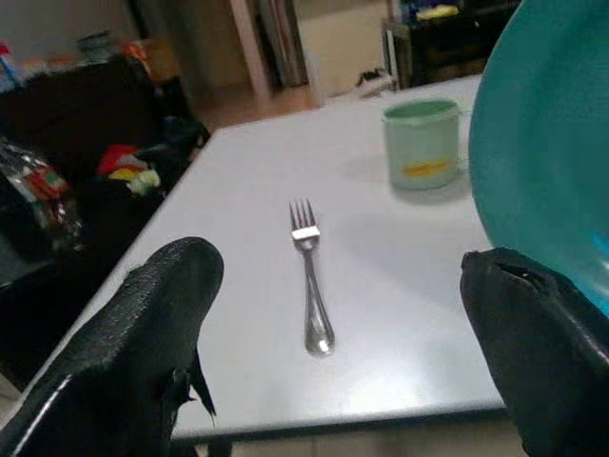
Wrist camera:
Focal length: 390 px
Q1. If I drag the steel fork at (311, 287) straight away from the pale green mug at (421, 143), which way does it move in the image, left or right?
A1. Left.

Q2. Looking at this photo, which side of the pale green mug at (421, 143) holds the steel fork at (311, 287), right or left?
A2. Left.

